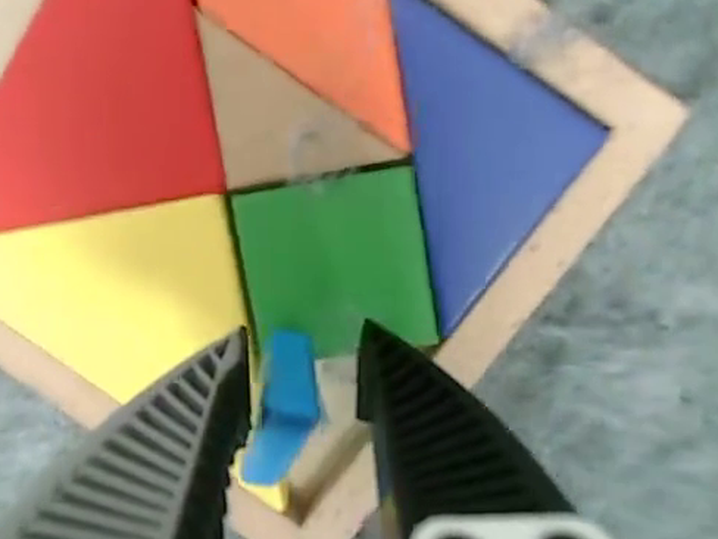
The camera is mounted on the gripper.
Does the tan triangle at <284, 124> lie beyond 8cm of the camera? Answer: yes
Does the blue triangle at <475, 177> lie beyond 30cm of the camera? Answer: no
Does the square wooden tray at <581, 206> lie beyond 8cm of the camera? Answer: yes
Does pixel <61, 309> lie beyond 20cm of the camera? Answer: no
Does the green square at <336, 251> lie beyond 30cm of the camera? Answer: no
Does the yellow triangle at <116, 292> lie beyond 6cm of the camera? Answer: yes
